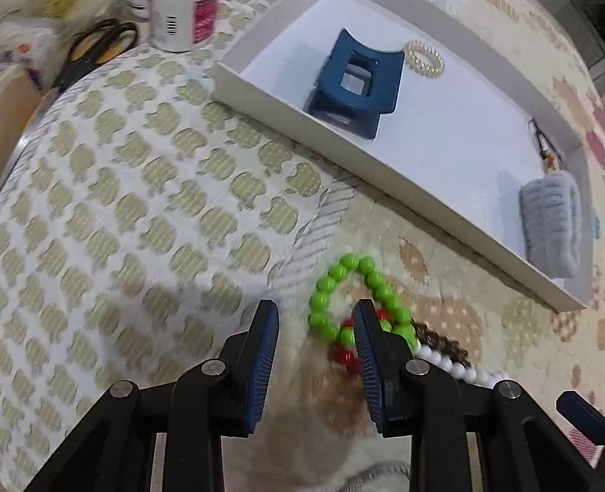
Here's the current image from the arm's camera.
How far are point <491, 327> and point <428, 53> from each other? Report lengths in cm.
Answer:
23.5 centimeters.
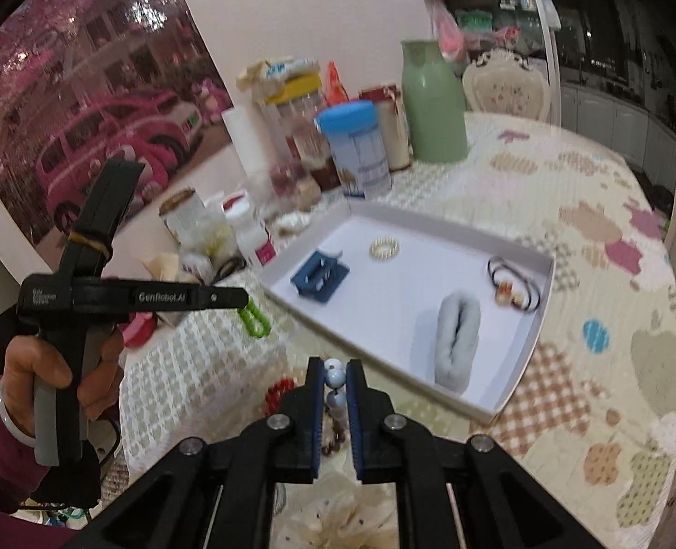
How far are point <111, 182> and point <113, 246> from each other? Report lengths in cm.
Answer:
39.4 centimeters.
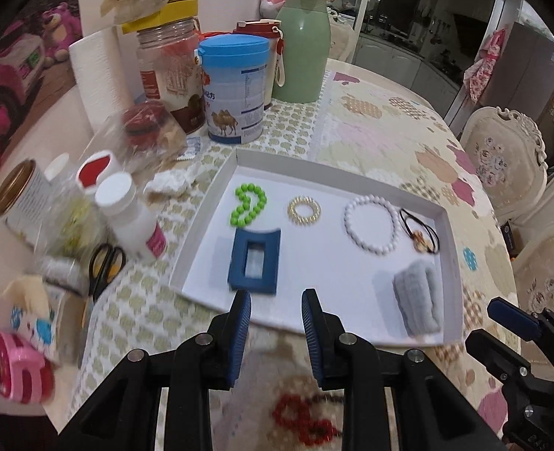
How far are point <421, 180> and point <315, 45> from each other? Report lengths in cm.
Answer:
33.8 centimeters.
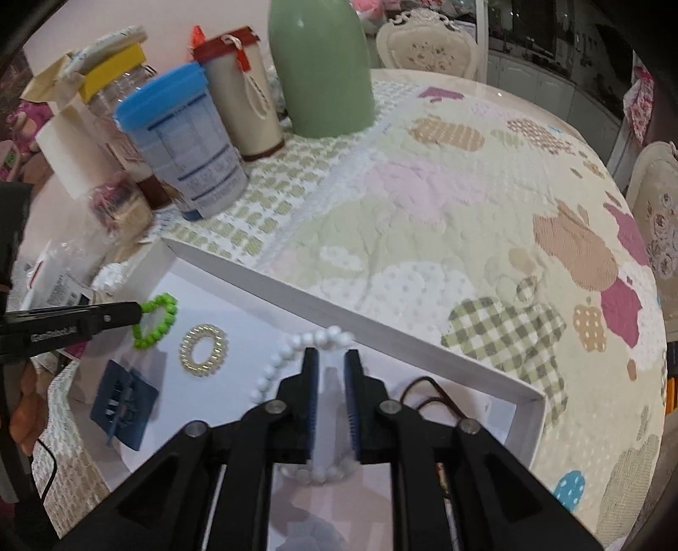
How far are point <157, 164> and point <491, 219> from each other? Report lengths in cm.
Answer:
33.2 centimeters.
